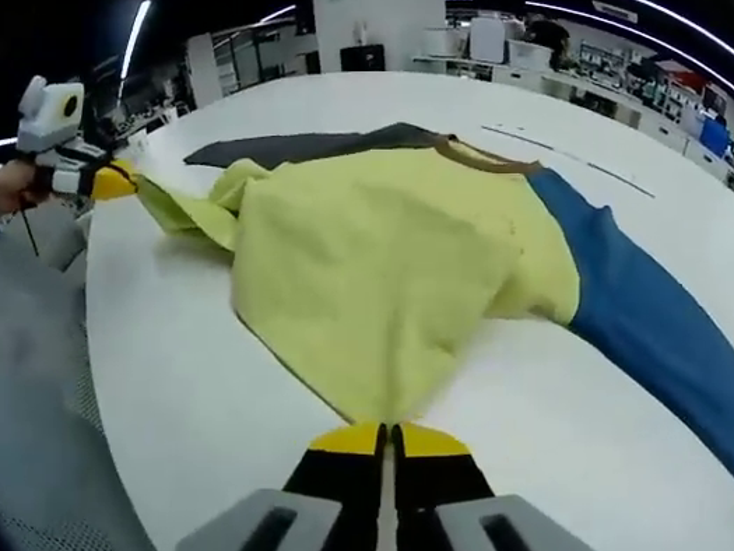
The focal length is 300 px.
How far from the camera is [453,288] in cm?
14.5

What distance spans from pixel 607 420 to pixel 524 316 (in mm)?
78

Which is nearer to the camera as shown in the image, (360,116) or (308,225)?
(308,225)

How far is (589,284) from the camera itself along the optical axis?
0.154 meters

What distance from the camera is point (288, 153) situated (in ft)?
1.204

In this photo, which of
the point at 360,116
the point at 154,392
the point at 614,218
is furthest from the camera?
the point at 360,116

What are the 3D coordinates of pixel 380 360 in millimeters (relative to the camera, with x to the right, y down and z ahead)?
(6, 40, 136)

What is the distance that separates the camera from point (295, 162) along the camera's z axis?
13.04 inches

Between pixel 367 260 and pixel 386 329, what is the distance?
1.86 inches

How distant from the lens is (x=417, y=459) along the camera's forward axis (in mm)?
76

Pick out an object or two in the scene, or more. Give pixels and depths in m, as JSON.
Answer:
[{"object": "round white table", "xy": [202, 388], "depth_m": 0.138}]

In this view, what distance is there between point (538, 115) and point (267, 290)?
2.044 feet

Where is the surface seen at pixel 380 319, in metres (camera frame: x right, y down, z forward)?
(0.007, 0.023, 0.150)

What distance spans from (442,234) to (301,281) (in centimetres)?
8.8

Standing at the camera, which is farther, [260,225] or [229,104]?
[229,104]

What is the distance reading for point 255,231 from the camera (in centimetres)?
18.7

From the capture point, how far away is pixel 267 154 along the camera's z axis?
377 mm

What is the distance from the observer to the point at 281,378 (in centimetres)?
14.0
